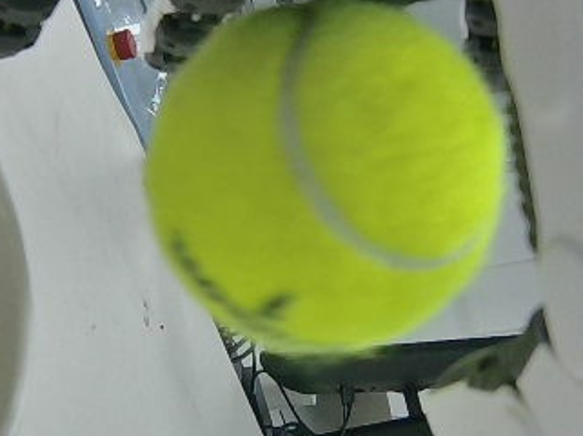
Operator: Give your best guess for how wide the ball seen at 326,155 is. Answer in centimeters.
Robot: Close to 5 cm.
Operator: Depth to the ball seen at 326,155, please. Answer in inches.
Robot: 4 in, roughly.
